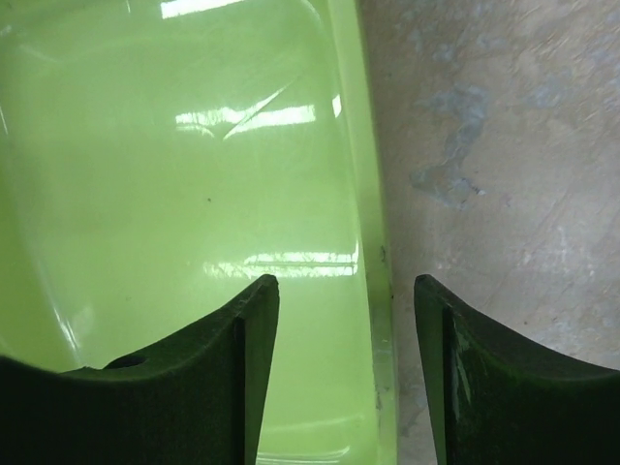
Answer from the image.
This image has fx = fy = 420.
Looking at this photo, is the container at (155, 174) farther from the camera than the spot at pixel (270, 105)? yes
Looking at this photo, is the spot at pixel (407, 259) farther from the camera than the spot at pixel (33, 301)? no
Looking at this photo, is the spot at pixel (616, 36) farther from the camera than the spot at pixel (433, 370)? yes
